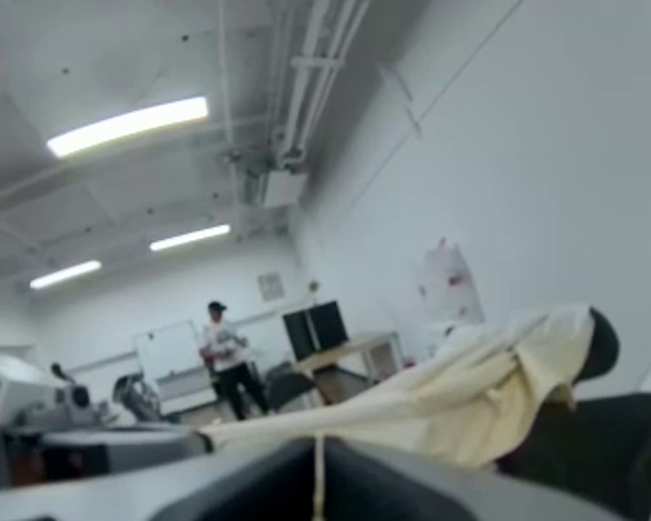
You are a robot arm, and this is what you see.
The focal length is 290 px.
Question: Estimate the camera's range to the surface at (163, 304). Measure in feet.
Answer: Roughly 16 ft.

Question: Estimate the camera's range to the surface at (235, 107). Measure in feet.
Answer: Roughly 10 ft.

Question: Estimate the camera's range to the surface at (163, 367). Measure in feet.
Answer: Roughly 15 ft.

